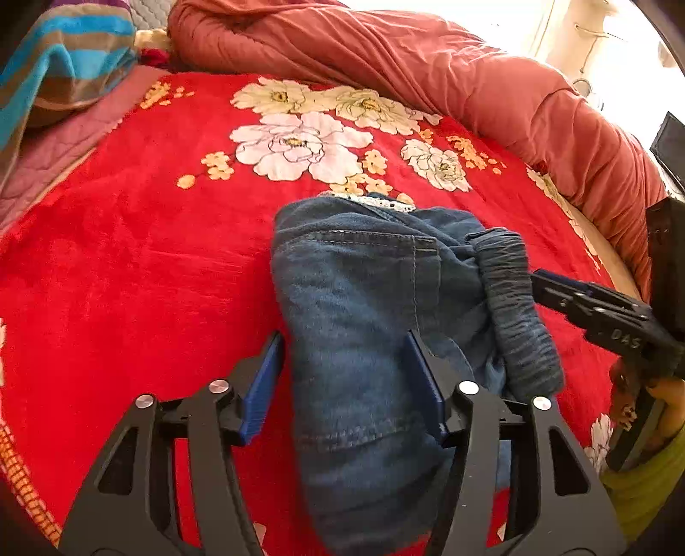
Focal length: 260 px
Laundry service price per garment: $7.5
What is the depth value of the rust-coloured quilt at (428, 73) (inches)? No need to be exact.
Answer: 15
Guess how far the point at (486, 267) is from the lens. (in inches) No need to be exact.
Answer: 5
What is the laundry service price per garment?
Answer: The laundry service price is $7.5 per garment.
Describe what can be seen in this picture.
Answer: A folded piece of denim clothing lies on a floral cover, with two black gripper jaws in front of it. A bunched-up coral quilt lies behind it, and a striped cloth is at the upper left. On the right, a hand holds another black gripper device.
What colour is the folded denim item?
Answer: The folded denim item is blue.
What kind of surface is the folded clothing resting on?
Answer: It is resting on what looks like a bed with a red, flower-patterned cover.
